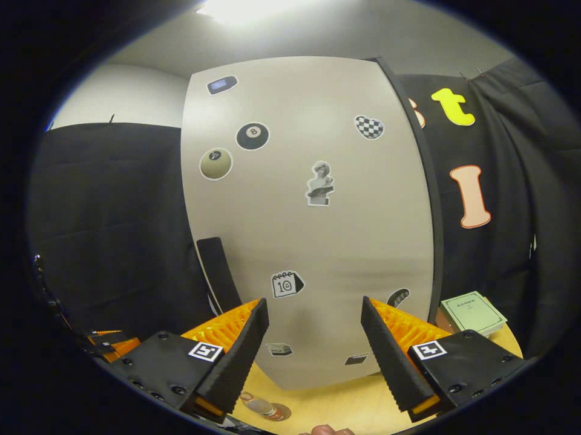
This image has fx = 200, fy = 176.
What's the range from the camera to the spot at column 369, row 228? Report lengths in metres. 0.249 metres
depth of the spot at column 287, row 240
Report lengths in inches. 9.8 inches
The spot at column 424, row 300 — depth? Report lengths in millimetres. 252 millimetres
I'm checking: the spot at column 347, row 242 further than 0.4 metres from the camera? No
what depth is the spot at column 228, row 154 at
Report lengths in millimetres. 240 millimetres
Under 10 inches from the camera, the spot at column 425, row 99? No
